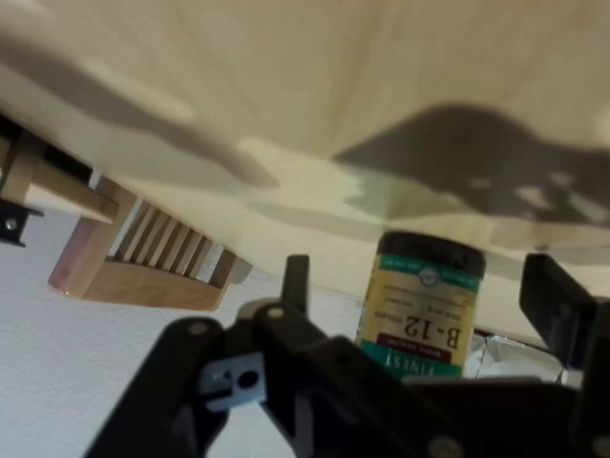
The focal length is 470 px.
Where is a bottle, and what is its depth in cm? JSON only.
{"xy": [418, 308], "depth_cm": 18.7}
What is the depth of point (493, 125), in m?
0.092
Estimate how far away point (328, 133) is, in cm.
11.7
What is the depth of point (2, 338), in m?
0.870
